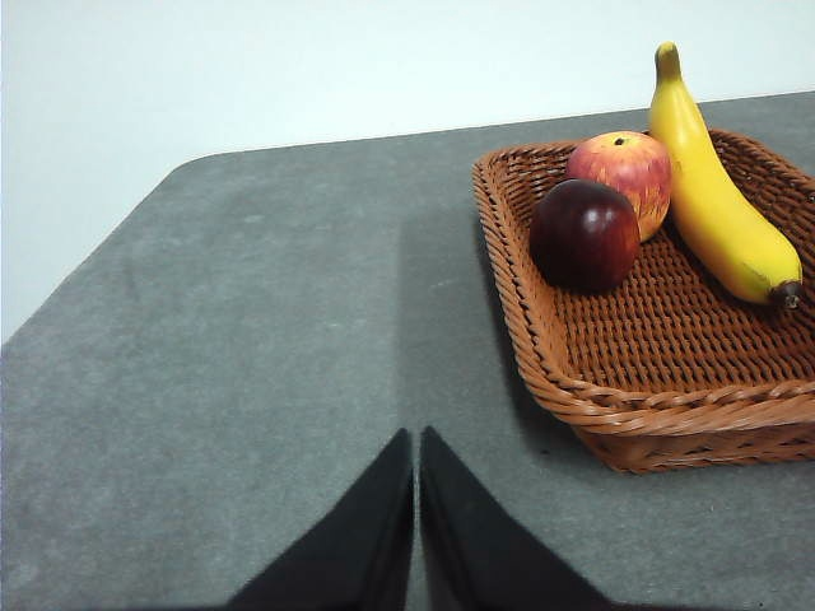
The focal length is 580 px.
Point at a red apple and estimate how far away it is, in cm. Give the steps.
Location: (629, 162)
Edge pixels: (589, 139), (667, 206)
Apparent span = √((667 − 589)² + (206 − 139)²) = 103 px
True span ≈ 6.7 cm
Distance = focal length × true span ÷ apparent span = 580 × 6.7 ÷ 103 = 37.7 cm
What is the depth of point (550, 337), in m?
0.282
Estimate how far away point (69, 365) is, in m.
0.363
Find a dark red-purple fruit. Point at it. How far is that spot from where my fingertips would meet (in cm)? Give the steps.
Where the fingertips would meet: at (421, 445), depth ≈ 12.3 cm
Dark red-purple fruit: at (583, 232), depth ≈ 32.6 cm
Forward = object depth − fingertip depth = 32.6 − 12.3 = 20.3 cm
Right of the fingertips ≈ 9.3 cm
Down from the fingertips ≈ -7.1 cm
Distance = √(forward² + right² + down²) = √(20.3² + 9.3² + (-7.1)²) = 23.4 cm
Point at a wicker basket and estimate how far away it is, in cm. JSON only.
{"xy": [671, 374], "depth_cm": 28.8}
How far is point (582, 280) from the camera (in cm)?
34.1
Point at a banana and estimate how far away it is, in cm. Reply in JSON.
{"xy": [751, 257], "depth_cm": 30.9}
